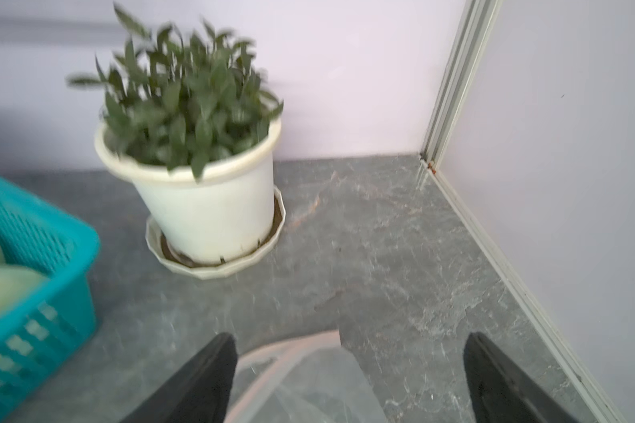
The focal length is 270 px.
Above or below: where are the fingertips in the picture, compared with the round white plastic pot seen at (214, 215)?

Below.

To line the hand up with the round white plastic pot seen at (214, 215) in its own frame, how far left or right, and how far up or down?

Left by 13.6 centimetres, then down by 4.7 centimetres.

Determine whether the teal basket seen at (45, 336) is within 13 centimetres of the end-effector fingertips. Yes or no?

No.

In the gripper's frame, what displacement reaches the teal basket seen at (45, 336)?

Left by 24.3 centimetres, then down by 10.1 centimetres, then forward by 8.1 centimetres.

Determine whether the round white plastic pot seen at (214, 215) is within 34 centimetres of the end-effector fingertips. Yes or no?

Yes.

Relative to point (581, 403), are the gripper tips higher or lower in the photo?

Higher.

